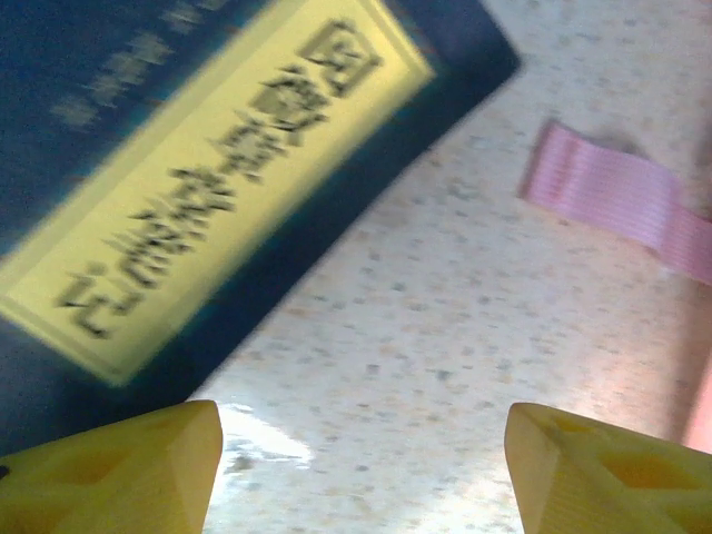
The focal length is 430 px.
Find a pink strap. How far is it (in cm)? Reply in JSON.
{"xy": [624, 200], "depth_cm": 14.6}
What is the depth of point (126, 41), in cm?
7.2
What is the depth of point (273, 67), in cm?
8.1
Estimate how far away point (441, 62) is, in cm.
9.0
